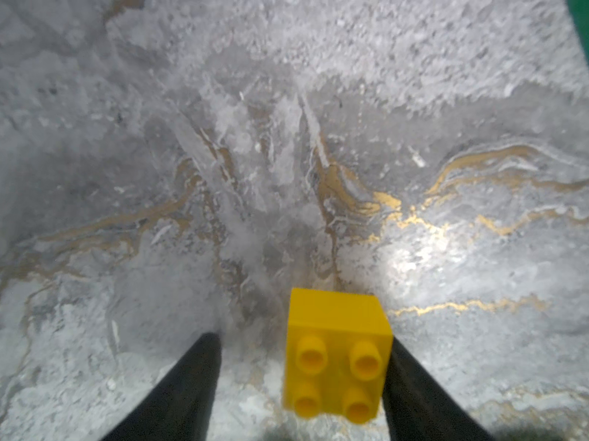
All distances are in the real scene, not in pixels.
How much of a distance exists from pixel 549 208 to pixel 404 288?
0.168 ft

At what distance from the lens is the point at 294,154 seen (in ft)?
0.261

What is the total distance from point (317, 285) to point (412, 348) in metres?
0.045

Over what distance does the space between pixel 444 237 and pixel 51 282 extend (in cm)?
14.8

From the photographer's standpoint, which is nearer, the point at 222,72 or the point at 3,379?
the point at 222,72

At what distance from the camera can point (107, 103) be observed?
0.259ft

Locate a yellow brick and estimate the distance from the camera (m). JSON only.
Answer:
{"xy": [336, 354], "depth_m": 0.076}

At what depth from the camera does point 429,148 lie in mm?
76

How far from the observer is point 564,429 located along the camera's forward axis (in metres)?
0.103

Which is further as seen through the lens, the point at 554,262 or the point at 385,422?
the point at 385,422

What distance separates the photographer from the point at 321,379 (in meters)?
0.079

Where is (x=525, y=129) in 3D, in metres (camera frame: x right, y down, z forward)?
(0.070, -0.026, 0.073)

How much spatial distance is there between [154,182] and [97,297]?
5.3 cm

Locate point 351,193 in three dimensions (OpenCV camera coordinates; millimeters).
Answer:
(19, -9, 82)

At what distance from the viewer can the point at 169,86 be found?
0.251 ft

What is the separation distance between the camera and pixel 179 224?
0.089 metres

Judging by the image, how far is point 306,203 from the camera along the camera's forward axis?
0.084m

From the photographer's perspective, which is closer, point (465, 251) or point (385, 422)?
point (465, 251)
